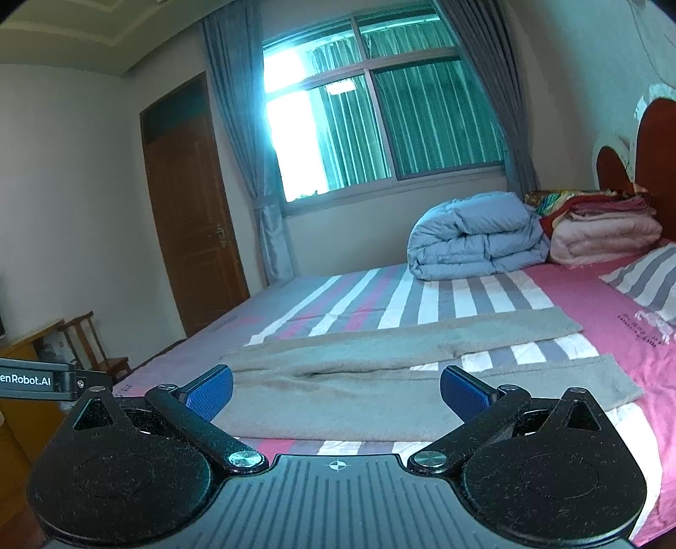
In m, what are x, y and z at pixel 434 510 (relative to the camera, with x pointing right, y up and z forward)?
(0.016, -0.037, 0.043)

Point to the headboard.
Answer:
(655, 144)

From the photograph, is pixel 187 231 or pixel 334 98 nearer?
pixel 334 98

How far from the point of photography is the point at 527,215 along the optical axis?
3.310 ft

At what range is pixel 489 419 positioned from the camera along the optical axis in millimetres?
70

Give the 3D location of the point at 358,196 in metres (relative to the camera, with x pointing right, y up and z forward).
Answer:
(0.125, 0.664, 2.039)

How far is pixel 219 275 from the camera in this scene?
2419 mm

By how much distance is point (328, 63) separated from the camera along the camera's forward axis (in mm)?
1845

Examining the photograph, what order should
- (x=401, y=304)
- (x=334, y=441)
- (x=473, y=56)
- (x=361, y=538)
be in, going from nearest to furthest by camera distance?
(x=361, y=538)
(x=334, y=441)
(x=401, y=304)
(x=473, y=56)

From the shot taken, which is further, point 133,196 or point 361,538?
point 133,196

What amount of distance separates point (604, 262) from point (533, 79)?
1.458 meters

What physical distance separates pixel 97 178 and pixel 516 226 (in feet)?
9.237

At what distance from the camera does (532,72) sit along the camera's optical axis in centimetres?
140.2

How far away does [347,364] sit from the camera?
2.340 feet

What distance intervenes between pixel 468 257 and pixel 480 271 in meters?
0.073

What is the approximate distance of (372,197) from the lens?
201.2cm

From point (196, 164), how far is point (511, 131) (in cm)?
228.3

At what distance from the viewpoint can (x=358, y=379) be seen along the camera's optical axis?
2.121 feet
